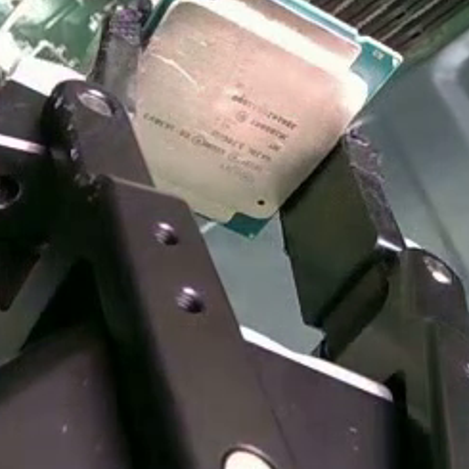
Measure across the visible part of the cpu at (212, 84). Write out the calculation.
True size ≈ 4.3 cm
Edge pixels: (143, 44), (329, 151)
Size in pixels = √((329 - 143)² + (151 - 44)²) = 215 px
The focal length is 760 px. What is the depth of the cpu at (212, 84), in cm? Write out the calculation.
Distance = focal length · true size / size in pixels = 760 · 4.3 / 215 = 15.2 cm
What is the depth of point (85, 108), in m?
0.114
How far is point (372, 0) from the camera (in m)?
0.263
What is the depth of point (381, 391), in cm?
9.6
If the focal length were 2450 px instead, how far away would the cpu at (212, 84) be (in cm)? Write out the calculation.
Distance = focal length · true size / size in pixels = 2450 · 4.3 / 215 = 49.0 cm
